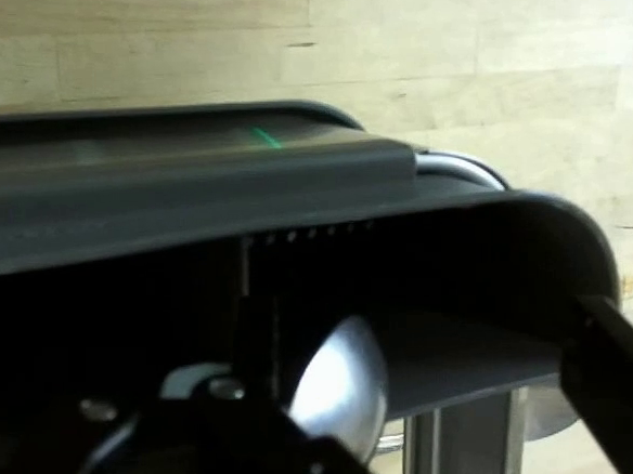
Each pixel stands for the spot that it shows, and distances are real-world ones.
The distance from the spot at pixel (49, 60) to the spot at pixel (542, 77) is 22.9 cm.
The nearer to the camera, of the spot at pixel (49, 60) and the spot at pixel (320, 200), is the spot at pixel (320, 200).
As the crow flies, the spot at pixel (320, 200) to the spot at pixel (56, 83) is 14.3 cm.
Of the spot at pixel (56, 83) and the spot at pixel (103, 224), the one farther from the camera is the spot at pixel (56, 83).
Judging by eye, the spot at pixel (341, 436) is 18.5 cm from the camera.
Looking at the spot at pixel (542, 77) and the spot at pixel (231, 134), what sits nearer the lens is the spot at pixel (231, 134).
